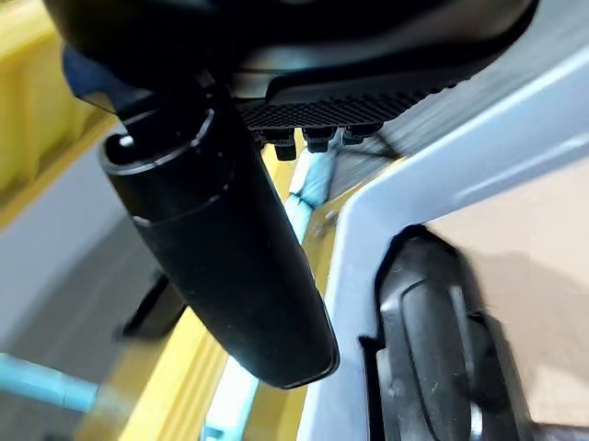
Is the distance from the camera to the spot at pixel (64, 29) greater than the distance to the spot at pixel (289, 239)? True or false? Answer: false
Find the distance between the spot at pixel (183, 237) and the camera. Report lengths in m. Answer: approx. 0.064 m
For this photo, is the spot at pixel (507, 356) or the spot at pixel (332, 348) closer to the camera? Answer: the spot at pixel (332, 348)
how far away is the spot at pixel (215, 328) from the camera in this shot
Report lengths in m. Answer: approx. 0.080 m
